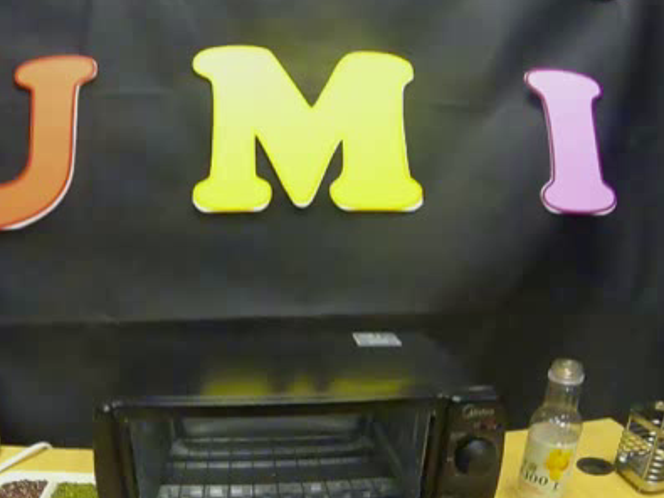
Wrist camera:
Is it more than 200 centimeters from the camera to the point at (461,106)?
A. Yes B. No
B

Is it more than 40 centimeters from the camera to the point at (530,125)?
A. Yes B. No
A

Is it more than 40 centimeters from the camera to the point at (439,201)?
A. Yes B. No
A

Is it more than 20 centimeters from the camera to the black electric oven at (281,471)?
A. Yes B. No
A

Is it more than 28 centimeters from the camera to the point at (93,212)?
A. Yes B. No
A

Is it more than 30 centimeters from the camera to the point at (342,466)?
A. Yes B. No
A

